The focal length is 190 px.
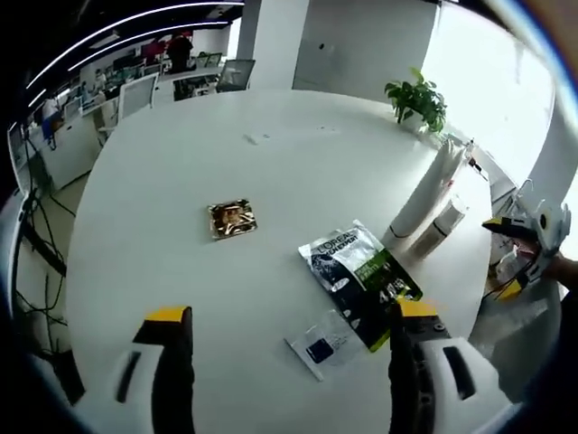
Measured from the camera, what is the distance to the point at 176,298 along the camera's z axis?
168 millimetres

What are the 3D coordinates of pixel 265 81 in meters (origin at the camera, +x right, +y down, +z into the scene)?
(-0.385, -1.946, 2.228)

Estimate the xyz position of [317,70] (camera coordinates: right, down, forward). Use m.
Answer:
(0.414, -2.453, 2.473)

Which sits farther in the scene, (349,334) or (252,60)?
(252,60)

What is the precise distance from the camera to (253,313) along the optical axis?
17.7 cm

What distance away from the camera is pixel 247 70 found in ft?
4.912

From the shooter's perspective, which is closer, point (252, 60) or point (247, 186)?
point (247, 186)

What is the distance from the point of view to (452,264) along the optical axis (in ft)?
0.830

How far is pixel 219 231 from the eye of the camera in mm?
235

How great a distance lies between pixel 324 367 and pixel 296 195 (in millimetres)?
245

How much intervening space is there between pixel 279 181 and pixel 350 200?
12.7 cm

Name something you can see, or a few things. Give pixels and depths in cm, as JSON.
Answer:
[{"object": "green sachet", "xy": [361, 276], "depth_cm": 21.8}]

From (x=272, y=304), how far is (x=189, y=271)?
104 millimetres

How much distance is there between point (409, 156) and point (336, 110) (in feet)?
1.245

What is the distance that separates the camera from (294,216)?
0.899 feet

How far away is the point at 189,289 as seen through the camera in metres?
0.179

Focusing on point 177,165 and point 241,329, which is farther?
point 177,165

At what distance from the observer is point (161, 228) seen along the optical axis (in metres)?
0.223
